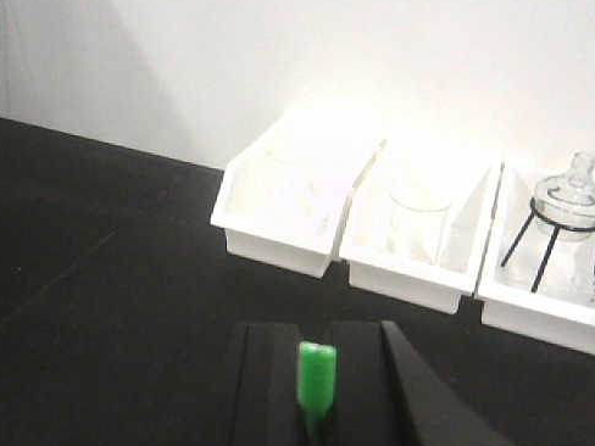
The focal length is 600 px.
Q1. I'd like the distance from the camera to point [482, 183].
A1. 0.782 m

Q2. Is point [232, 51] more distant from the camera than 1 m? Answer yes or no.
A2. no

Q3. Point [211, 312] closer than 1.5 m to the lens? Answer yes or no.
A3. yes

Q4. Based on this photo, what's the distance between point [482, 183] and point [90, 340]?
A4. 0.508 m

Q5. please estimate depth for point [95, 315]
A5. 0.652 m

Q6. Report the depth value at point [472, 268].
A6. 0.640 m

